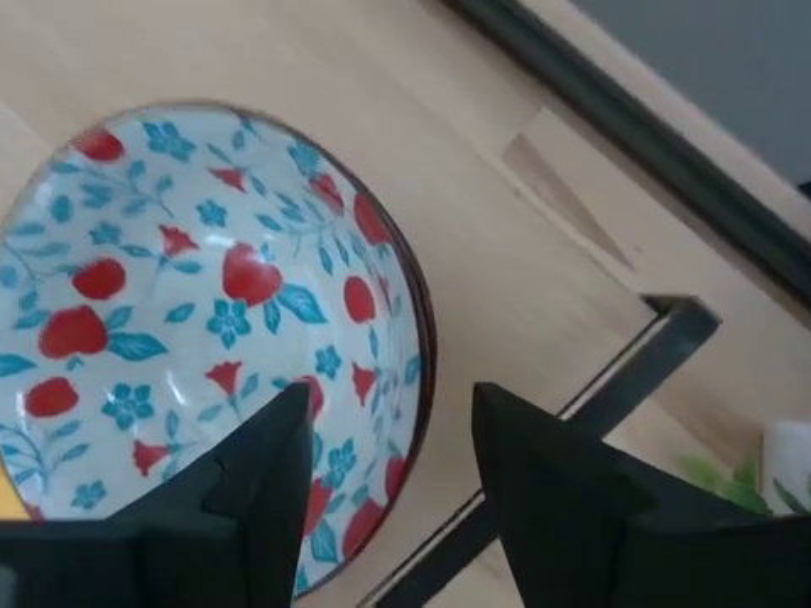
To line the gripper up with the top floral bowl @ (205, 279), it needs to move 51 millimetres left.
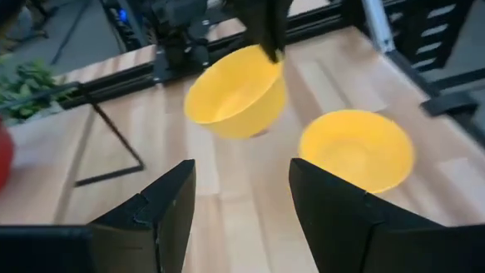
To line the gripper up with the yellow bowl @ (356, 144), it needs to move 169 millimetres right.
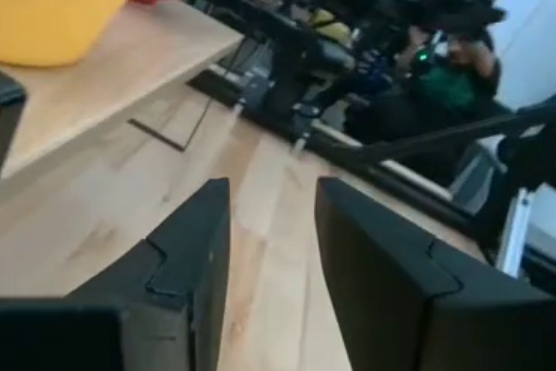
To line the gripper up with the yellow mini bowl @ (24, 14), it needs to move 86 millimetres left.
